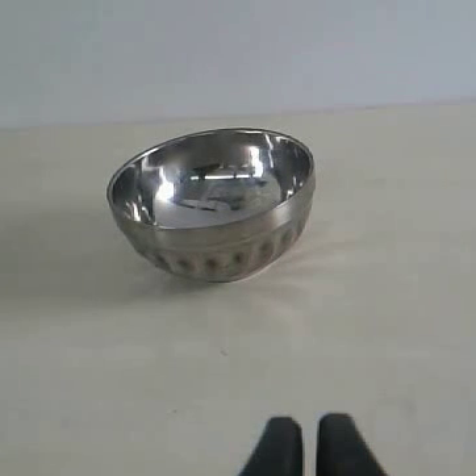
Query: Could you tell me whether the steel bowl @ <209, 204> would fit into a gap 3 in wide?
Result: No
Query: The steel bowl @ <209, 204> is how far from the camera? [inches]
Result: 18.8 in
